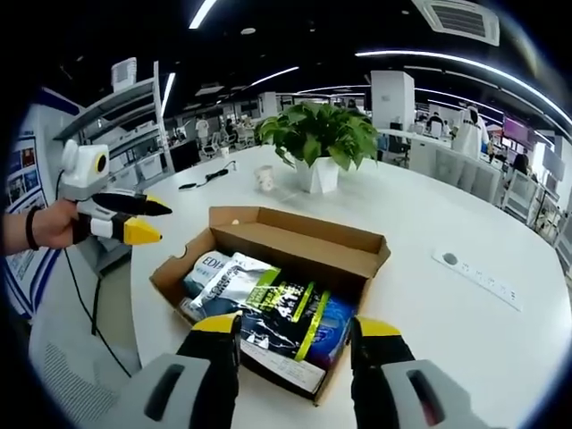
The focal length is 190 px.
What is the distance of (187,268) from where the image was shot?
0.291m

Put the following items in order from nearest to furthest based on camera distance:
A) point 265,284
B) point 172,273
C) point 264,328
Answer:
point 264,328 → point 265,284 → point 172,273

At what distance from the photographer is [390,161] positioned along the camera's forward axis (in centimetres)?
369.6

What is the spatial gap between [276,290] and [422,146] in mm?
3072

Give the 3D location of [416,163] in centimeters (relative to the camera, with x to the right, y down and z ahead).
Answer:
(190.9, -106.9, 238.9)

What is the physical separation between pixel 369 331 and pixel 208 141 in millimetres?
5998

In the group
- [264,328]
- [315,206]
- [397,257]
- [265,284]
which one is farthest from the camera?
[315,206]

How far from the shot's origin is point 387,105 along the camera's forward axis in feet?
13.212

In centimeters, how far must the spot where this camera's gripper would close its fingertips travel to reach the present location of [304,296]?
10.5

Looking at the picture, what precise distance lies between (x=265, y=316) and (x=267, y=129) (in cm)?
51.6

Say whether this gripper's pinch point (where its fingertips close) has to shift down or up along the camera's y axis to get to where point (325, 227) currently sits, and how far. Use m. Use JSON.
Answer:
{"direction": "up", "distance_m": 0.062}

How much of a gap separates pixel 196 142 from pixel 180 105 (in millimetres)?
4376

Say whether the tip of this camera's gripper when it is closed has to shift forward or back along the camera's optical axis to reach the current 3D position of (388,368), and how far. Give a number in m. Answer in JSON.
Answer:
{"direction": "back", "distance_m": 0.083}

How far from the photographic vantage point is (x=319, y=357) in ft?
0.526

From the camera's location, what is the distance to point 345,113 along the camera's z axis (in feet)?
1.518

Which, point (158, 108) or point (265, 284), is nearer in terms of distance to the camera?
point (265, 284)

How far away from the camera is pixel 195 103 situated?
460.4cm

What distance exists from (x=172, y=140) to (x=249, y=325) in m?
6.830

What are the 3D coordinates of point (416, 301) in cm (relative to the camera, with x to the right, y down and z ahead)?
(20.6, 12.0, 25.4)

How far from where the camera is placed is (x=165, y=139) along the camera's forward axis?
1.429 m

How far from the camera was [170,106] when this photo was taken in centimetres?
419.1

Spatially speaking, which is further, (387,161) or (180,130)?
(180,130)

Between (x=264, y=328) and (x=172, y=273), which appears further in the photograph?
(x=172, y=273)

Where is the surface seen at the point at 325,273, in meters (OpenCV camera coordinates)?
(0.040, 0.055, 0.237)

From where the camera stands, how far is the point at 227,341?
7.5cm

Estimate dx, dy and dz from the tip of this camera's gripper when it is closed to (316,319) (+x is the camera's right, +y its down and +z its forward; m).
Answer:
(0.014, 0.047, 0.072)

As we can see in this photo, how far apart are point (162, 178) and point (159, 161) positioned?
30.0 centimetres
